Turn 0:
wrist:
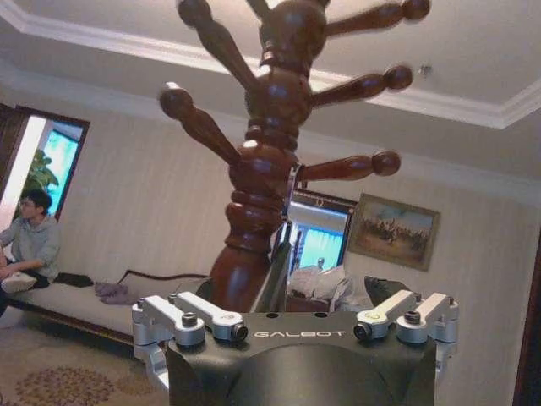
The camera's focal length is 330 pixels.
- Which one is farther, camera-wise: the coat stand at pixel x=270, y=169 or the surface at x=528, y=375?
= surface at x=528, y=375
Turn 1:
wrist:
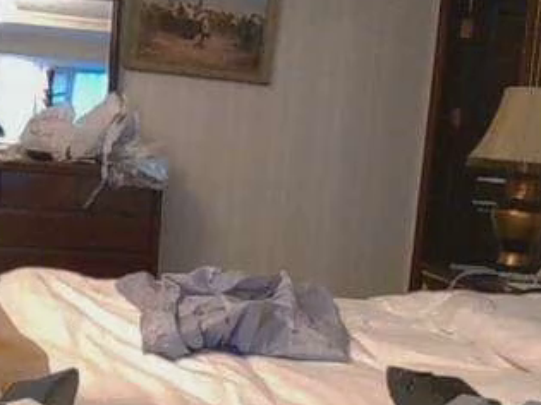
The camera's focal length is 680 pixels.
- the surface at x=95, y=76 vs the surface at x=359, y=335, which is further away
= surface at x=95, y=76
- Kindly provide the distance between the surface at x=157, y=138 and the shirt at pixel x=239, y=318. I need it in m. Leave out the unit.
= 2.57
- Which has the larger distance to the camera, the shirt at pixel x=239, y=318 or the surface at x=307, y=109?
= surface at x=307, y=109
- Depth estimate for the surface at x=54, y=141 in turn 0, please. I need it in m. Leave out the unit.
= 3.85
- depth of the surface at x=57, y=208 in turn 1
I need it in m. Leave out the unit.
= 3.09
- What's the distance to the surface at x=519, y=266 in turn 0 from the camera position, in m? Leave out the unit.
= 3.24
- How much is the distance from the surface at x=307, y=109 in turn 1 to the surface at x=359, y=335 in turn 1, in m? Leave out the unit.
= 2.53
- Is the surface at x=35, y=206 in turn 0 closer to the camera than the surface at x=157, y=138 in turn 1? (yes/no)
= Yes.
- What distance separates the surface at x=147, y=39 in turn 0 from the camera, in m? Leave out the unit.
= 2.66
